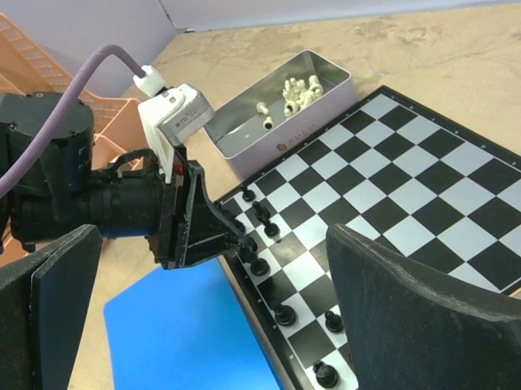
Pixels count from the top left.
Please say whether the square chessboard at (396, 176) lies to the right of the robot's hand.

yes

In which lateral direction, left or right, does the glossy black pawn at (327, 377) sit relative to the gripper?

Hmm, right.

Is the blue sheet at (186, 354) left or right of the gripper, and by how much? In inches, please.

1.1 in to the left to line up with the blue sheet at (186, 354).

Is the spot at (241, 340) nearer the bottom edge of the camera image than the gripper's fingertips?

Yes.

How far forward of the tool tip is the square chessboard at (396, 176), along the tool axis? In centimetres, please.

Around 17.5 cm to go.

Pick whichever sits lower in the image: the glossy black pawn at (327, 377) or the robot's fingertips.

The glossy black pawn at (327, 377) is lower in the image.

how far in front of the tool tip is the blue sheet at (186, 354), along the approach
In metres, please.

It's 0.032 m.

